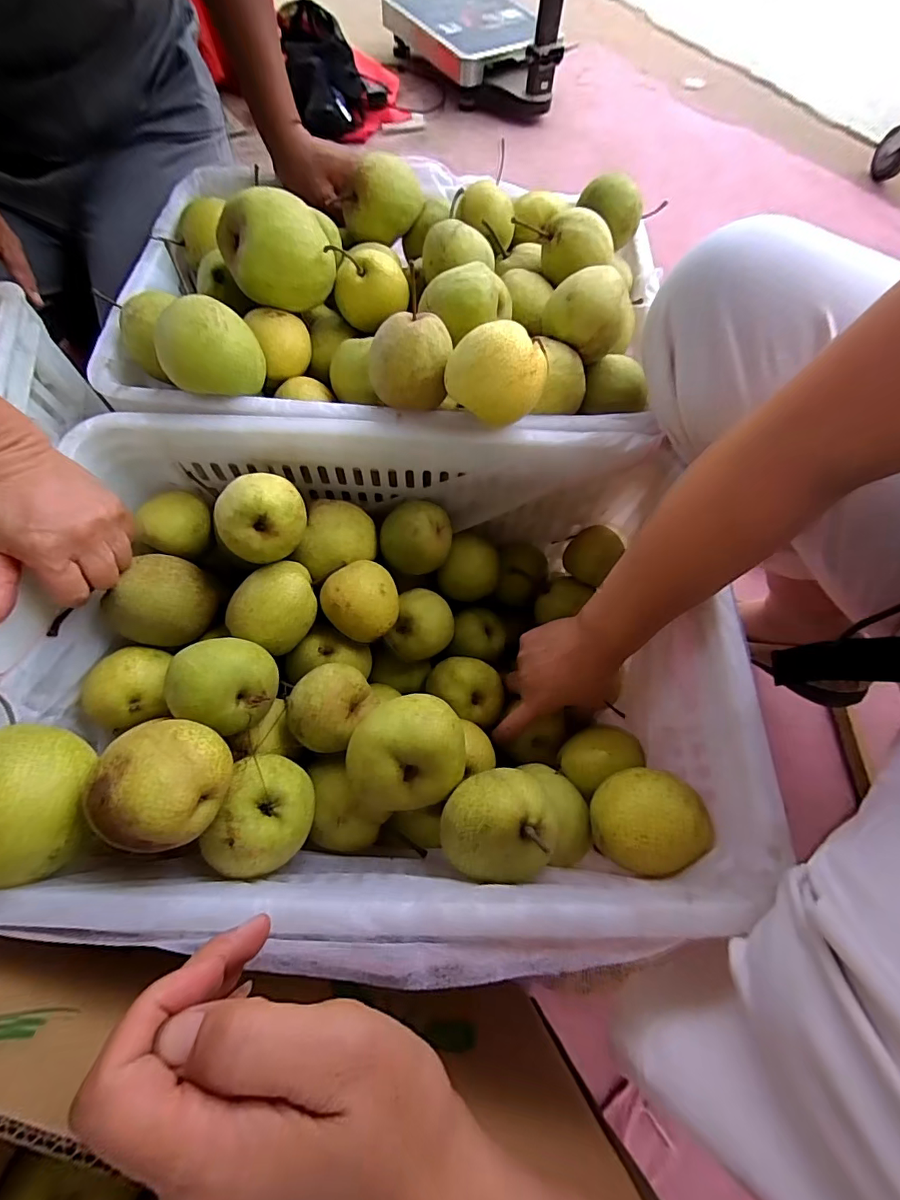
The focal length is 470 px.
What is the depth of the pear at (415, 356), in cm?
38.7
